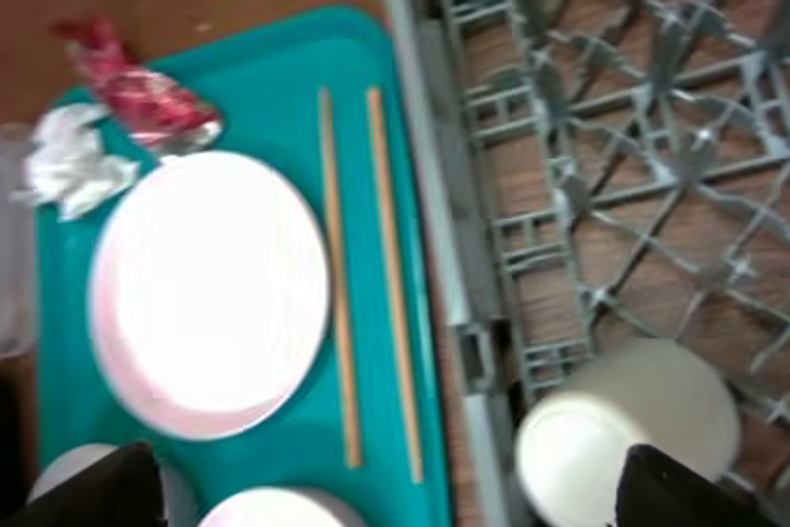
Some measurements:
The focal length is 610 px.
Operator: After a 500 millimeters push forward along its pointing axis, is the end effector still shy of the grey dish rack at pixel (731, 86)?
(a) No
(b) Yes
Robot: a
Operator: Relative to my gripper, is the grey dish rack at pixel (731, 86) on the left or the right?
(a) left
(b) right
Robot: b
